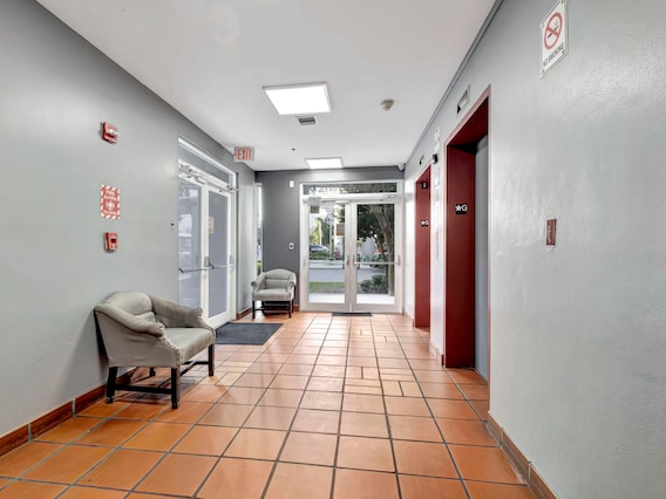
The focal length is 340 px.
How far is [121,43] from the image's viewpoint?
8.18 ft

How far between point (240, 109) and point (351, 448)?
3.41 metres

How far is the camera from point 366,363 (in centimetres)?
352

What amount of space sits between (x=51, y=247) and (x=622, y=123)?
3050 millimetres

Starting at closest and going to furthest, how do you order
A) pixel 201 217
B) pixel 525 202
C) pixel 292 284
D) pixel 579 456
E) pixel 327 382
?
pixel 579 456, pixel 525 202, pixel 327 382, pixel 201 217, pixel 292 284

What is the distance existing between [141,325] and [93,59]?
2089 millimetres

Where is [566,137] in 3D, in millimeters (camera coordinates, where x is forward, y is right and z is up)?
(1490, 992, 477)

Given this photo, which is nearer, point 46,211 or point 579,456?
point 579,456

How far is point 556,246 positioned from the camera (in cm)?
156

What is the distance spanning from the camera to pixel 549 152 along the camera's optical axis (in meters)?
1.62

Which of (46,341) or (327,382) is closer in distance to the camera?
(46,341)

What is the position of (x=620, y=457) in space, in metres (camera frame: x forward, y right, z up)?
(1.17, 0.95, -0.69)

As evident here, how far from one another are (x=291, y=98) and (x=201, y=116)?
1.21m

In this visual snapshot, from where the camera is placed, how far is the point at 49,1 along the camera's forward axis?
2.06 meters

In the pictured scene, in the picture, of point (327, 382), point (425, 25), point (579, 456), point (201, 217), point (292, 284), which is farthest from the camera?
point (292, 284)

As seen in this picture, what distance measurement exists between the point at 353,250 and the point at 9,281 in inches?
196

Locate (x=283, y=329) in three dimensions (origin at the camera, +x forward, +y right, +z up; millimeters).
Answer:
(4956, -748, -1189)

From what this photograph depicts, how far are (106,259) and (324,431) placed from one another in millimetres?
2141

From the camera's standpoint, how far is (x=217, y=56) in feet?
8.78

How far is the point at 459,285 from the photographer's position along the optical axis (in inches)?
132

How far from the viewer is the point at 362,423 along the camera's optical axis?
231cm

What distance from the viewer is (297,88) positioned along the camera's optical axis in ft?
10.6

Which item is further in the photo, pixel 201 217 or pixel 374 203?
pixel 374 203
